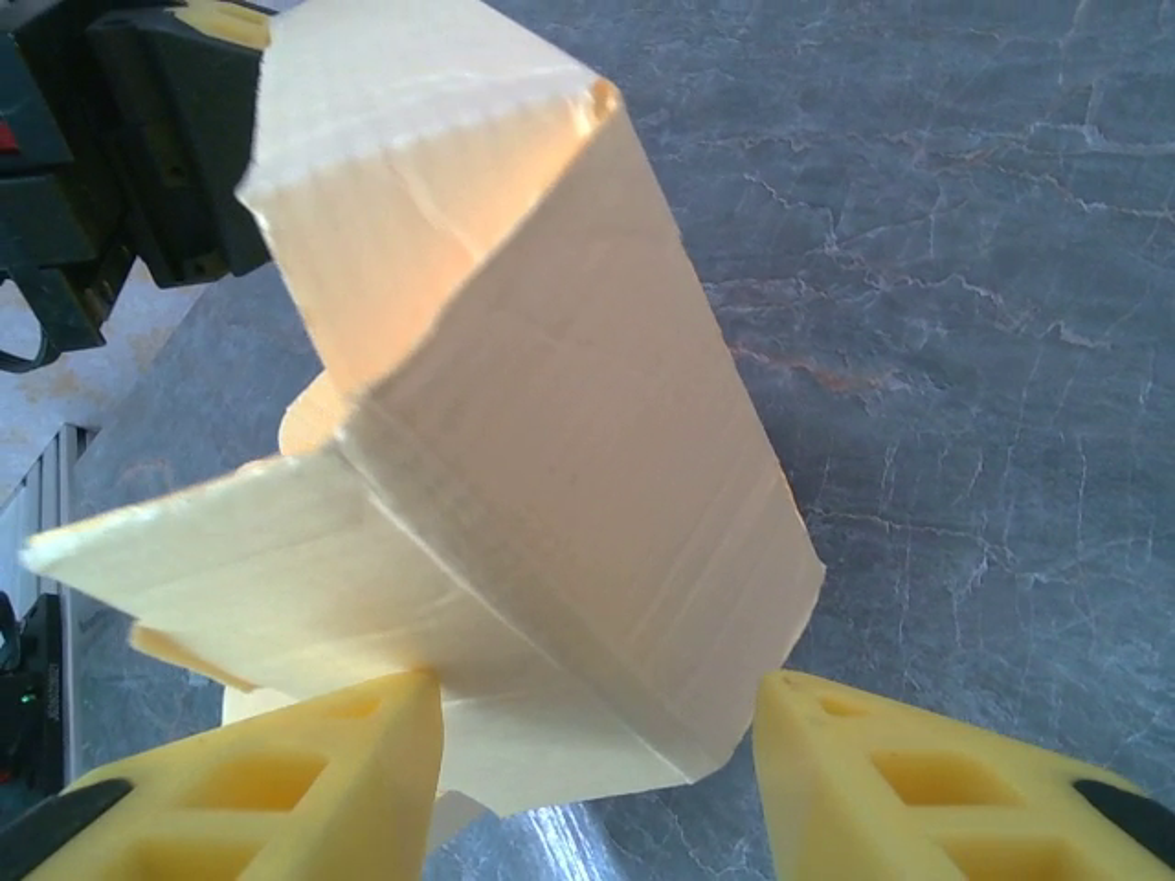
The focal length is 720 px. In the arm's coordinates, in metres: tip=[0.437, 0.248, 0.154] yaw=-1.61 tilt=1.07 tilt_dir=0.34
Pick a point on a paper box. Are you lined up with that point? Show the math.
Paper box: at (491, 533)
Going straight down, the gripper lands at: (597, 704)
Offset right in the image ≈ 0.007 m (measured parallel to the ground, though from here the point appears left of the landing spot)
Offset up in the image ≈ 0.013 m
Image right, in the arm's axes = (cos(yaw), sin(yaw)) = (cos(-1.61), sin(-1.61)) = (-0.039, -0.999)
Image up, in the arm's axes = (-sin(yaw), cos(yaw)) = (0.999, -0.039)
Move = offset right × image right + offset up × image up = 0.007 × (-0.039, -0.999) + 0.013 × (0.999, -0.039) = (0.013, -0.007) m
New position = tip + move = (0.437, 0.248) + (0.013, -0.007) = (0.450, 0.241) m
Distance to move = √(0.013² + (-0.007)²) = 0.015 m
Lined up (within 0.02 m)? 0.015 < 0.02, so yes
